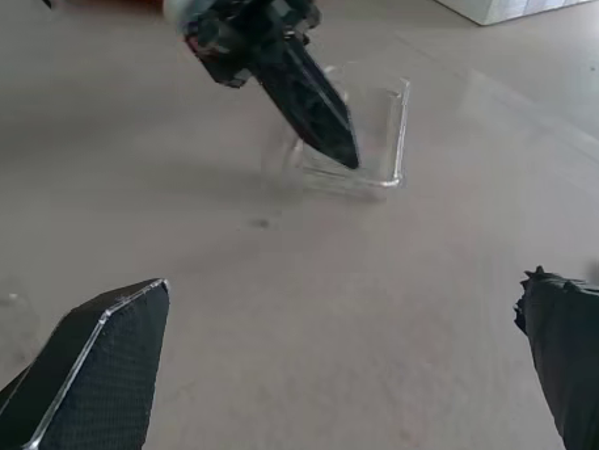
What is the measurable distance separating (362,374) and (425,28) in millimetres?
338

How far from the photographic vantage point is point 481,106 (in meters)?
0.352

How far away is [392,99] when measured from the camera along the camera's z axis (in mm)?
350

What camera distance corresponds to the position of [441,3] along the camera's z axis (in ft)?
1.577

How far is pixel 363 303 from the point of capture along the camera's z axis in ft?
0.737

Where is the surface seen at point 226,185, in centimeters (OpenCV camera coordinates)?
(-3.9, -2.1, 27.5)

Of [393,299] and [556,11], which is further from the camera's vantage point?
[556,11]

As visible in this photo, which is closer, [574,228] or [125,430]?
[125,430]

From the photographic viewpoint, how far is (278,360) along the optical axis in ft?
0.663

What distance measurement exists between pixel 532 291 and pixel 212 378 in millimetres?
131

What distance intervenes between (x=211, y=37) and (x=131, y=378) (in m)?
0.207

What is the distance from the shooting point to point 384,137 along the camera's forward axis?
1.048ft

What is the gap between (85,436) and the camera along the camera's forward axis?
0.213 ft

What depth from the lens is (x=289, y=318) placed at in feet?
0.713

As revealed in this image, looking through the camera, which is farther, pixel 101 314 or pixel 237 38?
pixel 237 38

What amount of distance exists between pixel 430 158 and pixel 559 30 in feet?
0.820

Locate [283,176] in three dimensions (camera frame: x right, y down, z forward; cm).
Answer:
(-0.9, -2.6, 28.6)

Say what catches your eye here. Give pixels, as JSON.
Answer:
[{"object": "clear plastic phone case", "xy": [374, 134]}]
